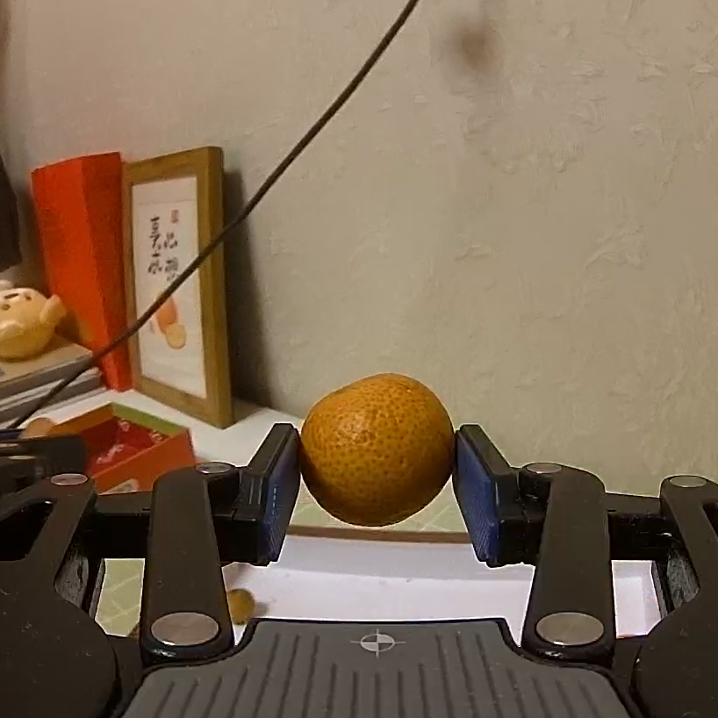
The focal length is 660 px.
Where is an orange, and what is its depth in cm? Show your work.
Pixel: (376, 445)
Opposite edges: (306, 482), (449, 419)
Apparent size = sqrt((449 - 306)^2 + (482 - 419)^2) = 156 px
True size: about 3.2 cm
Distance from the camera = focal length * true size / apparent size = 660 * 3.2 / 156 = 13.5 cm
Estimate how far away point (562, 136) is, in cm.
50.8
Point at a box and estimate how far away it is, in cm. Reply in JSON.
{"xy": [117, 437], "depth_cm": 74.2}
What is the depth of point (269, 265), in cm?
78.5
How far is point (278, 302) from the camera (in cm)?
79.2
